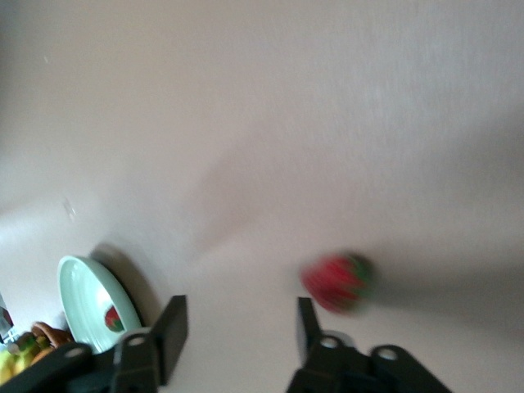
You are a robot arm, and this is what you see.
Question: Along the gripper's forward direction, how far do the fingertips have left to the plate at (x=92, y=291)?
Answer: 25.7 cm

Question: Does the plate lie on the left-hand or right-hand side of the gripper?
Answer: left

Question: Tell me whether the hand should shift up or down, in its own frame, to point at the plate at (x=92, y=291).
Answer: down

